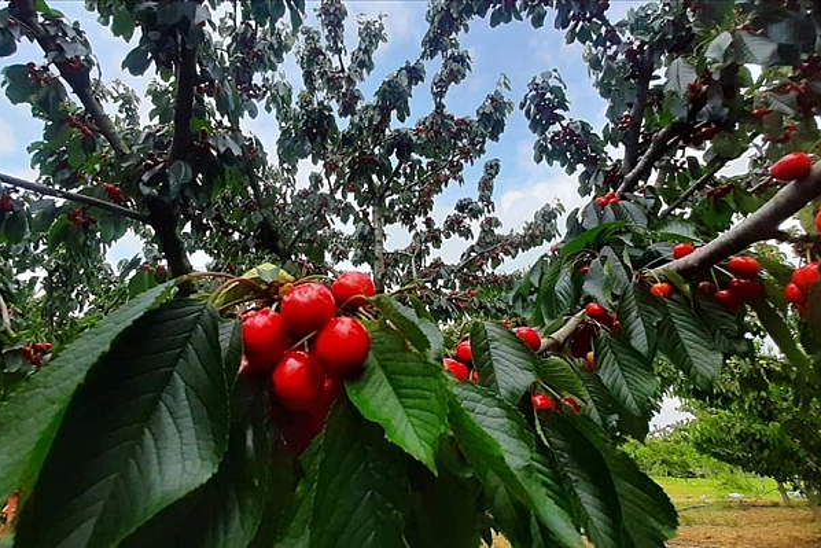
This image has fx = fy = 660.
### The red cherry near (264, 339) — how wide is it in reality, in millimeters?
approximately 24 millimeters

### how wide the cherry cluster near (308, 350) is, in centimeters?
approximately 4.9 centimeters

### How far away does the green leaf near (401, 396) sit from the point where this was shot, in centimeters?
approximately 23.3 centimeters

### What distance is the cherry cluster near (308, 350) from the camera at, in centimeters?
approximately 25.6 centimeters

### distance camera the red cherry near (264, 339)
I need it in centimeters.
approximately 25.4 centimeters

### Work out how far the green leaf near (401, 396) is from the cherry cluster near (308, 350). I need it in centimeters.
approximately 4.4 centimeters

